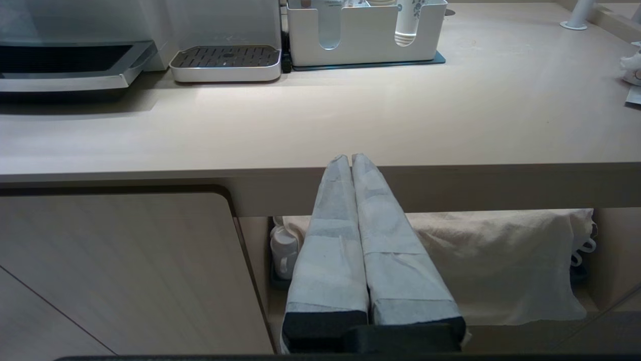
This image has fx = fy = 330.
The point at (499, 52) lies at roughly 68.6 cm from the camera.
The point at (520, 47) sits 69.9 cm from the camera.
The range offset of the point at (416, 29) beyond the point at (41, 190) is 15.1 cm.
Looking through the camera, the point at (188, 46) is about 62.1 cm away.
From the lens, the point at (55, 270) is about 57.2 cm away.
The point at (343, 103) and the point at (416, 29) sit about 21.2 cm from each other.
The scene depth at the point at (343, 103) is 53.4 cm.
